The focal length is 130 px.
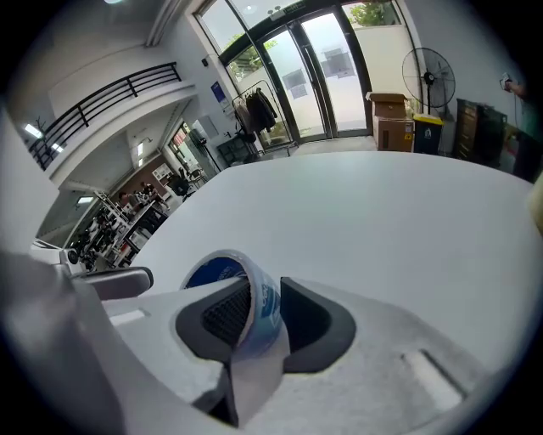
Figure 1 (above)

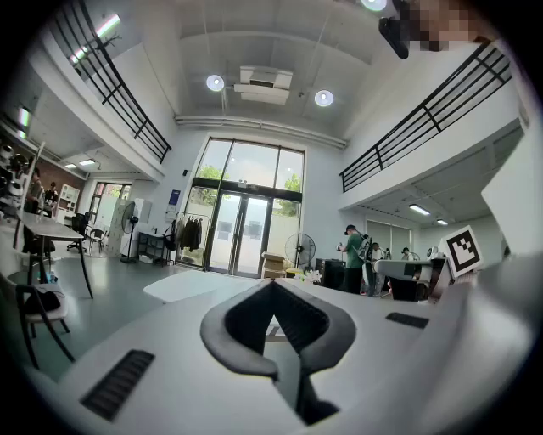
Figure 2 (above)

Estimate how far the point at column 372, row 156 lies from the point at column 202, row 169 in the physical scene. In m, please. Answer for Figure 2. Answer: ~5.01 meters
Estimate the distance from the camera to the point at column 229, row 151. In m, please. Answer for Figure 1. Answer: Estimated at 3.29 meters.
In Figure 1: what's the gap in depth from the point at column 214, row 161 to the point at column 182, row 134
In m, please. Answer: By about 0.98 meters.
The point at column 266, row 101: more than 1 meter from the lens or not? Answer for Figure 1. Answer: Yes.
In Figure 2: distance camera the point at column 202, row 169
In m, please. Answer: It's about 3.75 meters away.
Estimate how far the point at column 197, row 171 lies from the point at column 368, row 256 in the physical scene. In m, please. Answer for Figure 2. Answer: 4.91 meters
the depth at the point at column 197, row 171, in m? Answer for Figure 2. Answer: It's roughly 3.65 meters from the lens.
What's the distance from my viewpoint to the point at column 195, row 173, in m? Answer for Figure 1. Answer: 4.46 meters, roughly.
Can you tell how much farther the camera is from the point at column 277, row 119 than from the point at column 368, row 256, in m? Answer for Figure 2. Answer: Around 2.01 meters deeper.
